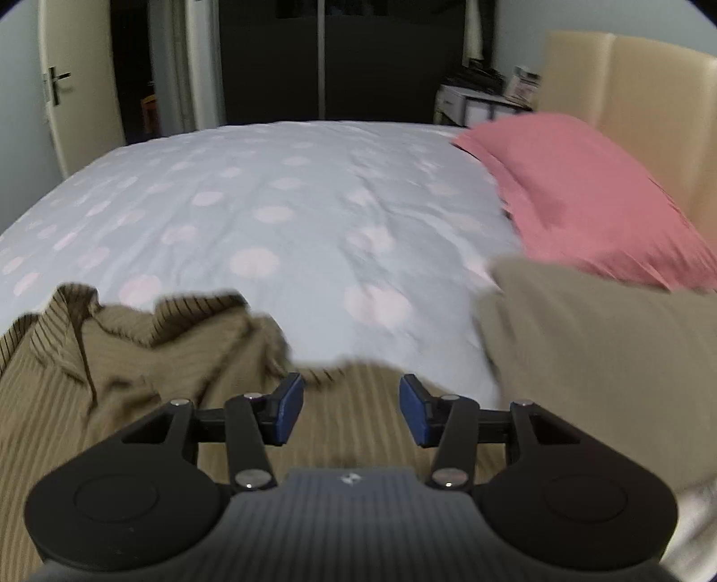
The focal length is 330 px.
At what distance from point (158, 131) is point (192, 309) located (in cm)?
324.6

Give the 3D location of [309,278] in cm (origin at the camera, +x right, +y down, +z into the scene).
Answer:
(-5.3, -2.7, 40.5)

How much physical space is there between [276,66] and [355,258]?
69.87 inches

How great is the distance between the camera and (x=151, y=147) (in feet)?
3.263

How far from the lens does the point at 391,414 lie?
0.864ft

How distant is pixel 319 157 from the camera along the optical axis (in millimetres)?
760

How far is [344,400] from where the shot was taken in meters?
0.277

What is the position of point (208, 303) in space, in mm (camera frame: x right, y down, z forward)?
(-138, 3, 296)

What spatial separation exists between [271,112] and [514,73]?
1.383 m

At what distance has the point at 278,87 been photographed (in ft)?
5.360

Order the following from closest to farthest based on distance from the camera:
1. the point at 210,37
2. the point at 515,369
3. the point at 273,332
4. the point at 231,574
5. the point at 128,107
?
the point at 231,574
the point at 515,369
the point at 273,332
the point at 210,37
the point at 128,107

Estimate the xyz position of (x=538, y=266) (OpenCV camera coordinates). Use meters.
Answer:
(0.209, -0.039, 0.335)

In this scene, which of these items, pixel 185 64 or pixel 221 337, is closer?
pixel 221 337

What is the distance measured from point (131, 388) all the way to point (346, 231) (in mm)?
359

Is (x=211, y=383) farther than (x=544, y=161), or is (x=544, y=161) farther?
(x=544, y=161)

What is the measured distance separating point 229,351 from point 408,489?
0.833 ft

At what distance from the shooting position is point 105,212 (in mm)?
579

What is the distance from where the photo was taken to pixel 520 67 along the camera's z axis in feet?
3.770

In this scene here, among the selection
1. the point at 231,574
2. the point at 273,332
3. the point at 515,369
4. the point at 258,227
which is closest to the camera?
the point at 231,574

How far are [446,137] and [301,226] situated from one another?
713 mm

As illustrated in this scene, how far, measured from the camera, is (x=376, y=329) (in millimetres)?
344

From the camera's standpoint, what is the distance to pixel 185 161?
790 millimetres

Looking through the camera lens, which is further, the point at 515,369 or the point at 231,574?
the point at 515,369
